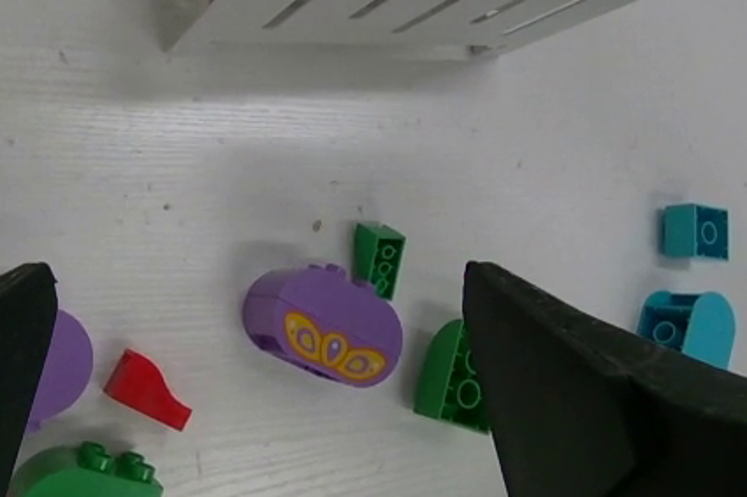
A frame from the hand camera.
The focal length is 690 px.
1. If the fingers spread to 2.5 in, is the purple rounded lego seen at <320, 320> narrow enough for them? Return JSON.
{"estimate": true}
2. quick one: in the image, would the small green lego seen at <83, 487> go down or up to get to the purple rounded lego seen at <320, 320>? Return JSON.
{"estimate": "up"}
3. Tell me whether the purple rounded lego seen at <320, 320> is left or right of the small green lego seen at <83, 487> in the image. Return JSON.
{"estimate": "right"}
4. Express, in the camera's frame, the shift needed to bring the green brick seen at <449, 394> to the location of the small green lego seen at <83, 487>: left/right, up/down, forward/back. Give it in inches. Use signs: + is right and up and forward. Return JSON.
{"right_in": -5.7, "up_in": -0.3, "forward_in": -3.3}
